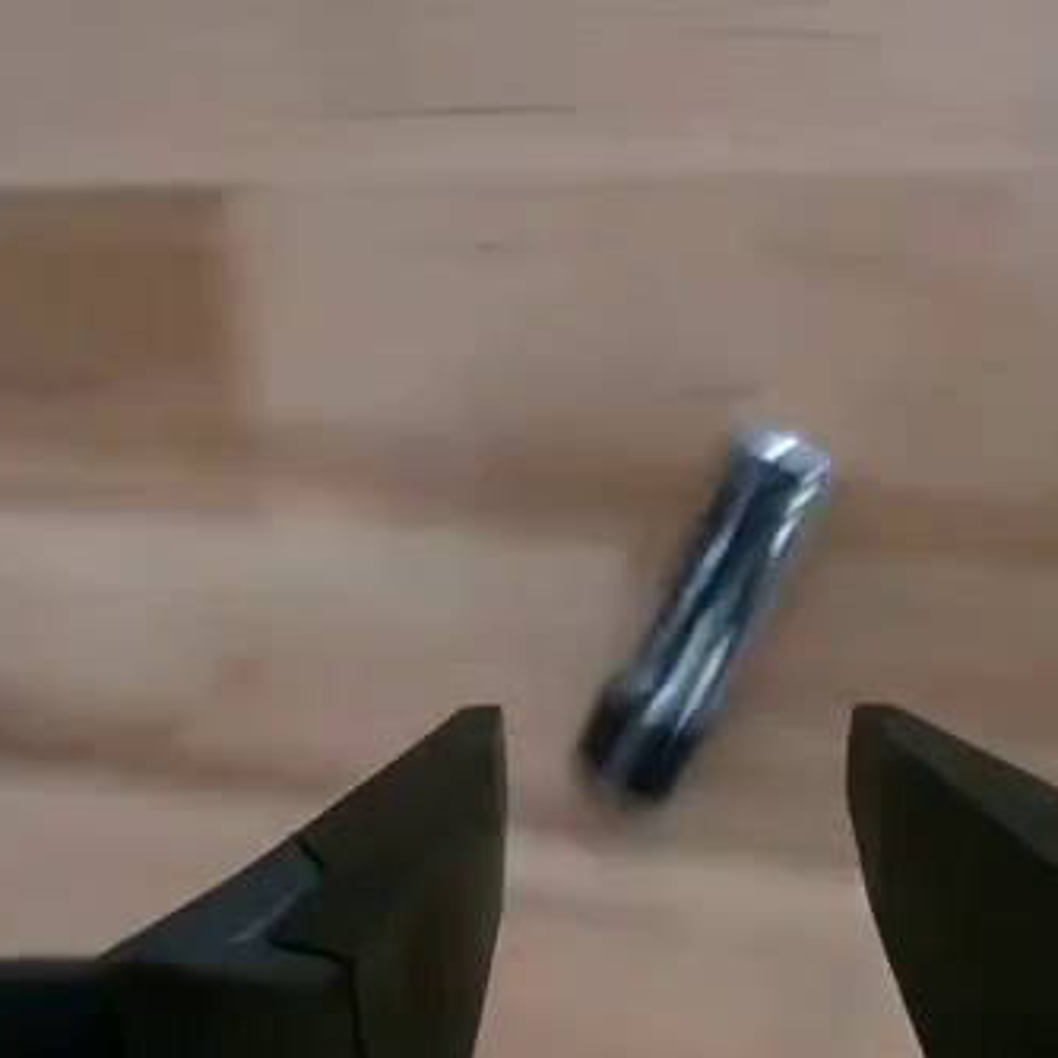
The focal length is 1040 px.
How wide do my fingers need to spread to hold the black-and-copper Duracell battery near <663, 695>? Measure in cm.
around 1.1 cm

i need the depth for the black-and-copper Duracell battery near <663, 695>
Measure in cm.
around 13.3 cm

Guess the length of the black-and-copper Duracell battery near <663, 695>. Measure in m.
around 0.053 m

